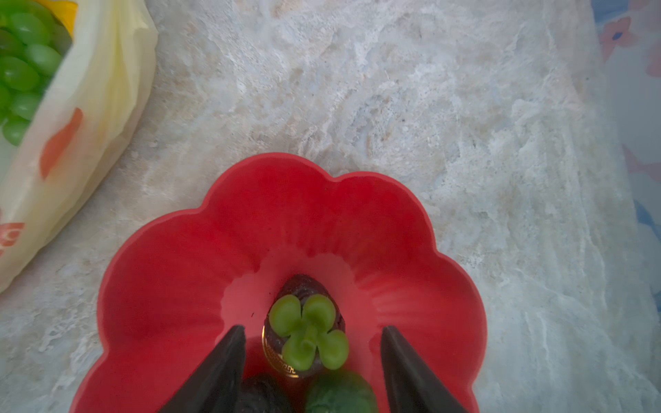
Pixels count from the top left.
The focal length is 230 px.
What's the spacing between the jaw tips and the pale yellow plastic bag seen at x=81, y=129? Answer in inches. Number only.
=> 6.6
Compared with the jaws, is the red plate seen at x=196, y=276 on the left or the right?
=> left
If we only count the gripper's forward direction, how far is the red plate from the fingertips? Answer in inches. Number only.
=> 2.6
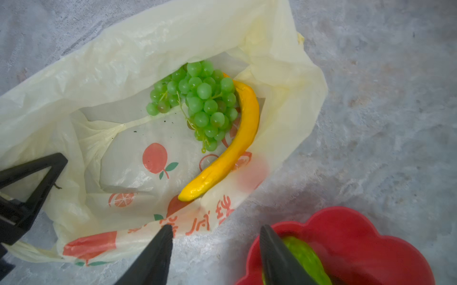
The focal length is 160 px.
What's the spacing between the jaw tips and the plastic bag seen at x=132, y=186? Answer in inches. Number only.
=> 7.7
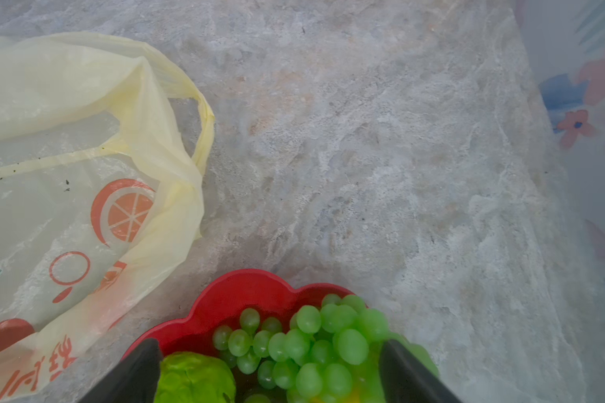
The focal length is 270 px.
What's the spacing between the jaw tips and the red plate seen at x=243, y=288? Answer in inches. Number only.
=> 5.2
